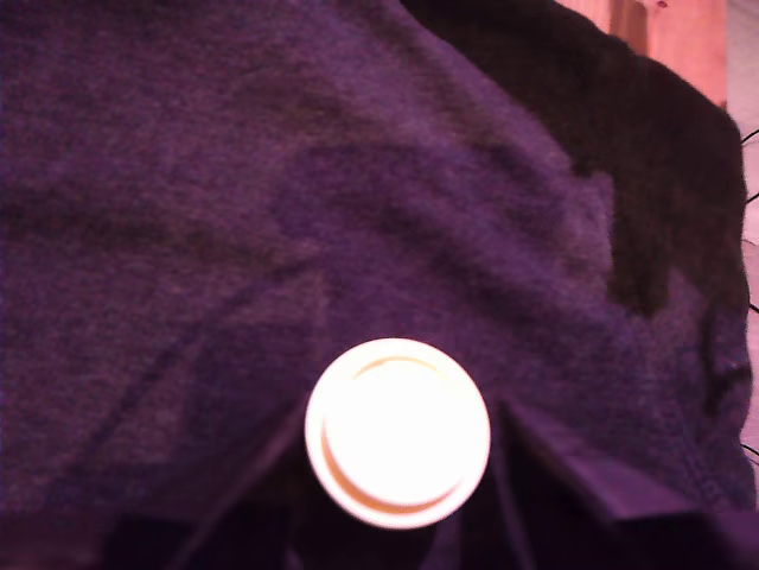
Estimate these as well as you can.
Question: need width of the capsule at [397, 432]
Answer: 0.036 m

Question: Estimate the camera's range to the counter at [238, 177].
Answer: 0.164 m

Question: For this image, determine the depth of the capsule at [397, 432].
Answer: 0.101 m

